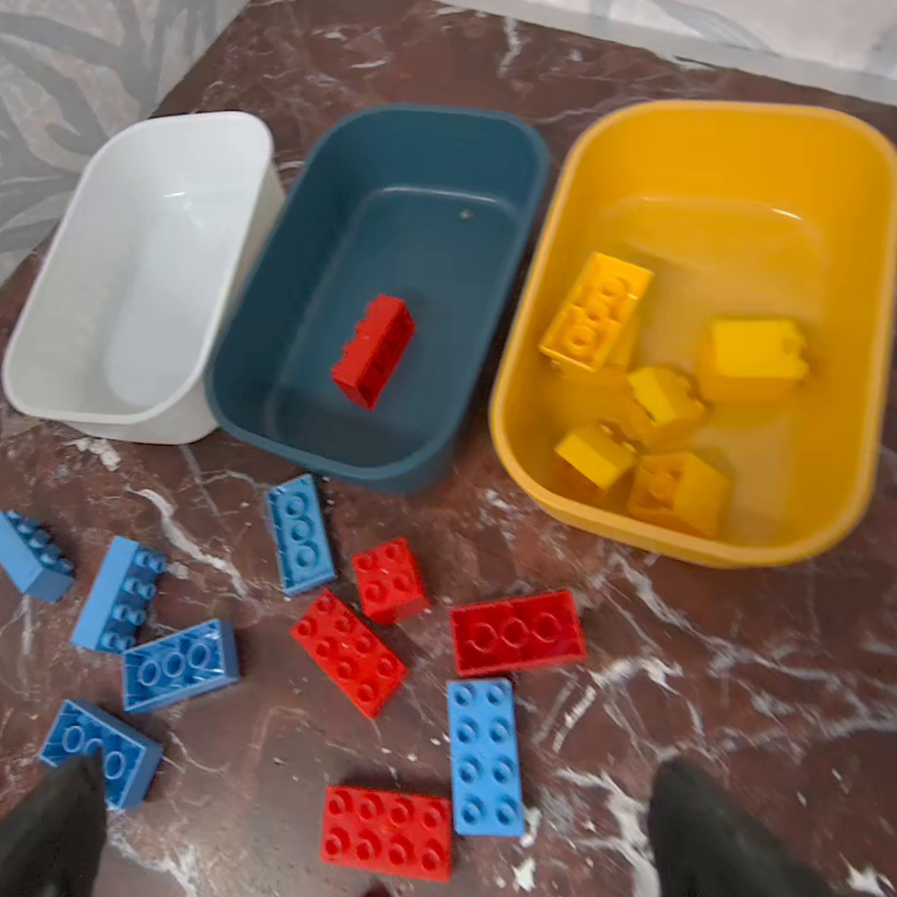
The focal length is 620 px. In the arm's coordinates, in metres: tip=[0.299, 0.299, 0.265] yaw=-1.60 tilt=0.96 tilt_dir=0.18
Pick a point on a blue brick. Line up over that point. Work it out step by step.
Blue brick: pixel (480, 699)
Where the gripper would land: (501, 767)
Offset right in the picture ≈ -0.008 m
Offset up in the picture ≈ 0.028 m
Picture right, in the arm's axes = (cos(yaw), sin(yaw)) = (cos(-1.60), sin(-1.60)) = (-0.029, -1.000)
Picture up, in the arm's axes = (-sin(yaw), cos(yaw)) = (1.000, -0.029)
Move = offset right × picture right + offset up × picture up = -0.008 × (-0.029, -1.000) + 0.028 × (1.000, -0.029) = (0.028, 0.007) m
New position = tip + move = (0.299, 0.299) + (0.028, 0.007) = (0.327, 0.306) m
Distance to move = √(0.028² + 0.007²) = 0.029 m
Already lined up (within 0.02 m)? 0.029 ≥ 0.02, so no
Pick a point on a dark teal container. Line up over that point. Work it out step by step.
Dark teal container: pixel (413, 204)
Where the gripper would land: (501, 767)
Offset right in the picture ≈ -0.030 m
Offset up in the picture ≈ 0.352 m
Picture right, in the arm's axes = (cos(yaw), sin(yaw)) = (cos(-1.60), sin(-1.60)) = (-0.029, -1.000)
Picture up, in the arm's axes = (-sin(yaw), cos(yaw)) = (1.000, -0.029)
Move = offset right × picture right + offset up × picture up = -0.030 × (-0.029, -1.000) + 0.352 × (1.000, -0.029) = (0.353, 0.020) m
New position = tip + move = (0.299, 0.299) + (0.353, 0.020) = (0.652, 0.319) m
Distance to move = √(0.353² + 0.020²) = 0.354 m
Already lined up (within 0.02 m)? 0.354 ≥ 0.02, so no
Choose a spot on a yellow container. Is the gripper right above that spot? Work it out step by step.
Yellow container: pixel (744, 197)
Where the gripper would land: (501, 767)
Offset right in the picture ≈ 0.179 m
Offset up in the picture ≈ 0.295 m
Picture right, in the arm's axes = (cos(yaw), sin(yaw)) = (cos(-1.60), sin(-1.60)) = (-0.029, -1.000)
Picture up, in the arm's axes = (-sin(yaw), cos(yaw)) = (1.000, -0.029)
Move = offset right × picture right + offset up × picture up = 0.179 × (-0.029, -1.000) + 0.295 × (1.000, -0.029) = (0.290, -0.188) m
New position = tip + move = (0.299, 0.299) + (0.290, -0.188) = (0.589, 0.111) m
Distance to move = √(0.290² + (-0.188)²) = 0.346 m
Lined up (within 0.02 m)? 0.346 ≥ 0.02, so no
